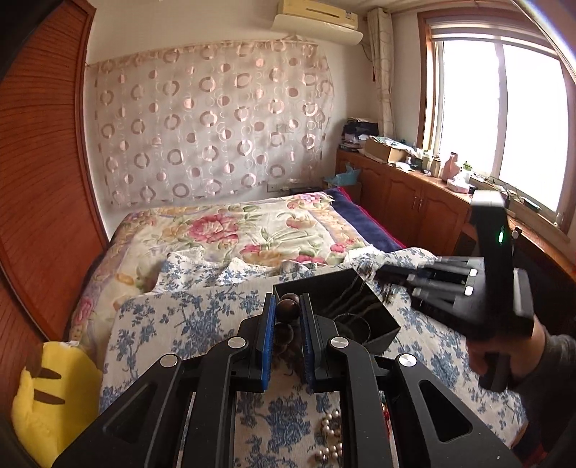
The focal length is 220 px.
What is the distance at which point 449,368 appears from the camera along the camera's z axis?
22.0cm

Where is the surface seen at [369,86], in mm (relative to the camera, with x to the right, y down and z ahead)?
(884, -1726, 1832)

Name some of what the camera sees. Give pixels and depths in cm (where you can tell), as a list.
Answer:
- black box (381,326): 26.6 cm
- brown wooden bead bracelet (288,310)
- blue-flowered cloth (187,320): 30.0 cm
- yellow plush toy (46,396)

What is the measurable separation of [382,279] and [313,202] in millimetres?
1220

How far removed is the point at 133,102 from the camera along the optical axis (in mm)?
1242

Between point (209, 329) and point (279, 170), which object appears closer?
point (209, 329)

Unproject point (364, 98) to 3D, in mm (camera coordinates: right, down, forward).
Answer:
(823, -1581, 1905)

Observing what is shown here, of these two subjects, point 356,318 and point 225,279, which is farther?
point 225,279

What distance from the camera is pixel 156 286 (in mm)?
647

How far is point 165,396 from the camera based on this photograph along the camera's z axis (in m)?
0.047

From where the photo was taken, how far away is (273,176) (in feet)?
6.855

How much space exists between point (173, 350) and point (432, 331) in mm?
393

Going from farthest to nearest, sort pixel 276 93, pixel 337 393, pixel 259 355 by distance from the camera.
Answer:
pixel 276 93, pixel 337 393, pixel 259 355

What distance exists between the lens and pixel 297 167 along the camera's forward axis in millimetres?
2095

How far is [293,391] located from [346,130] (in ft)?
7.640

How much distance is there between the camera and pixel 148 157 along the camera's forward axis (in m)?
1.565

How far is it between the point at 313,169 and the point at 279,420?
2208 mm

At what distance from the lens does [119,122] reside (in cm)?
128.2
